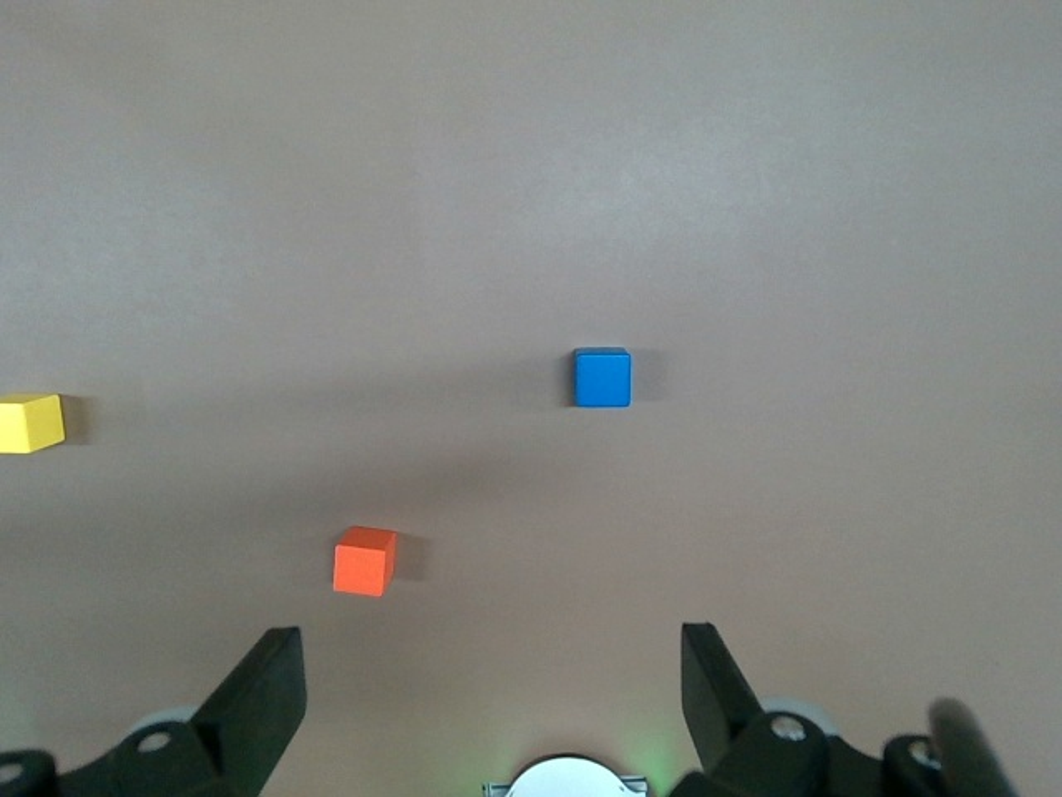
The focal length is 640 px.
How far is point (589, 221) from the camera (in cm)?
60.4
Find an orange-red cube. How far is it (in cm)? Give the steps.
Pixel: (362, 560)
Edges: (361, 595), (369, 528)
Span in the image = √((369 − 361)² + (595 − 528)²) = 67 px
True span ≈ 6.7 cm
Distance = focal length × true span ÷ span in the image = 640 × 6.7 ÷ 67 = 64.0 cm
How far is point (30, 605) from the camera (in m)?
0.702
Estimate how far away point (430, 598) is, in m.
0.687
